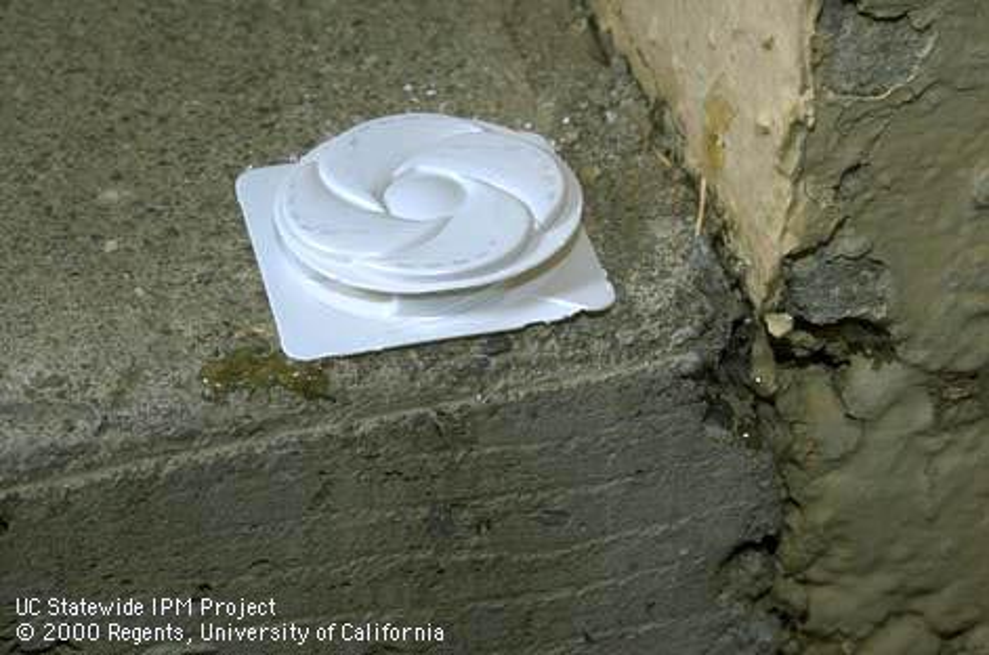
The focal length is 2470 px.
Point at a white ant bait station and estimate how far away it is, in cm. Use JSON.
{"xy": [418, 236], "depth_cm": 44.2}
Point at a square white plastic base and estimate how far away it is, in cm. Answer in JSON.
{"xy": [402, 330], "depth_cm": 44.2}
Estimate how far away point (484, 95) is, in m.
0.493
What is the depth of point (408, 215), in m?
0.451
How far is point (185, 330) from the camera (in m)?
0.443
